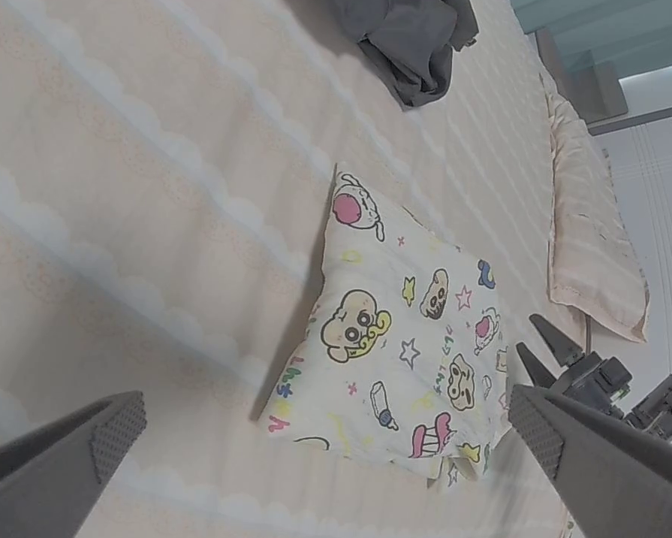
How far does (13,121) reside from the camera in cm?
13.4

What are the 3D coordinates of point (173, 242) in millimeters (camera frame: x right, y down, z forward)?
(-86, -13, 196)

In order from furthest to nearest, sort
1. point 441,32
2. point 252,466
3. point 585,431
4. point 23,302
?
point 441,32, point 252,466, point 23,302, point 585,431

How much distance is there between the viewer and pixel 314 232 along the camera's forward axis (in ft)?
0.899

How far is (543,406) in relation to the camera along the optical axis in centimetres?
8.5

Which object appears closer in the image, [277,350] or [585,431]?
[585,431]

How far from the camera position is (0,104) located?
12.9cm

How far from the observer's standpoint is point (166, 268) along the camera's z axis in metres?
0.192

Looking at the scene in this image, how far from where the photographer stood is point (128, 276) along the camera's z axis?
0.176m

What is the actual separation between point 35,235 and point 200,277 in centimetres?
8.7

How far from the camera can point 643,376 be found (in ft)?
2.785

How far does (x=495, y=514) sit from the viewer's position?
49.5 cm

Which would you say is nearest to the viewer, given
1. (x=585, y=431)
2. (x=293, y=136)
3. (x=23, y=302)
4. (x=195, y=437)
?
(x=585, y=431)

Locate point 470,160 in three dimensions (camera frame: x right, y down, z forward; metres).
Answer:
(0.187, -0.146, 0.506)

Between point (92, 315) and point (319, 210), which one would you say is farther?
point (319, 210)

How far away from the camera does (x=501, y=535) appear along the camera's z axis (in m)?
0.517

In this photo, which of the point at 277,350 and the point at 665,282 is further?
the point at 665,282

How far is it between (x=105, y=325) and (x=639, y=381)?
1154mm

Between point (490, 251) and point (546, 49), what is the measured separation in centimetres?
136.0

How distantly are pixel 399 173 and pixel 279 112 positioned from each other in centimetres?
14.8

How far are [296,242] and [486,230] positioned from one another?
0.354 m

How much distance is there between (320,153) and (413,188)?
13.2cm

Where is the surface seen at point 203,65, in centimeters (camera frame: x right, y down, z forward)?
(-8.3, -12.4, 21.2)
